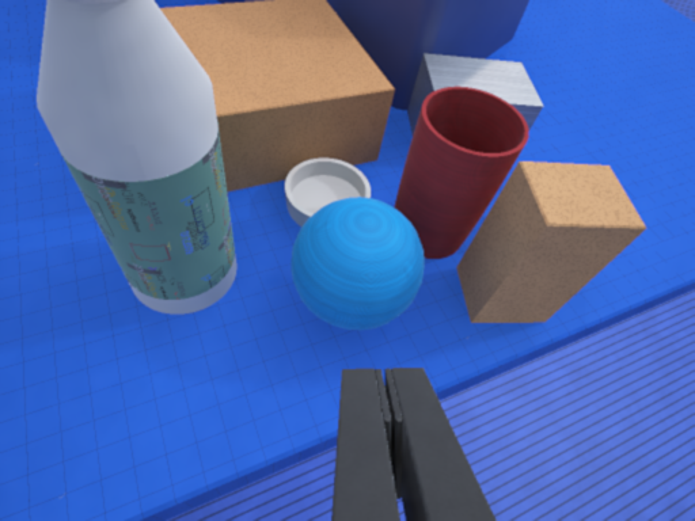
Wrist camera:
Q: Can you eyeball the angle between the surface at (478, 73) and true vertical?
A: 90 deg.
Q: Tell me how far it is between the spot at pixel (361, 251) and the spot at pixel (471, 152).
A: 69 mm.
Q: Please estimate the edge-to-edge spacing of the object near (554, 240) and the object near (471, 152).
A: 6 mm.
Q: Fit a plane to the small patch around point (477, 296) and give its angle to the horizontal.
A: 90 deg.
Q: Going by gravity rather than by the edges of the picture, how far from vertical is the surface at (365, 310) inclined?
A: 16 deg.
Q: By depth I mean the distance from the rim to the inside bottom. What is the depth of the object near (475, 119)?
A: 78 mm.
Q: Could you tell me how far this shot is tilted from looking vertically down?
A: 36 deg.
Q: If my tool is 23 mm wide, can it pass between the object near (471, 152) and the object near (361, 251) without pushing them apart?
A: No.
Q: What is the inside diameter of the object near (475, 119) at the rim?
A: 50 mm.
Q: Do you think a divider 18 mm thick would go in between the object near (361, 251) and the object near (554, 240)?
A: Yes.
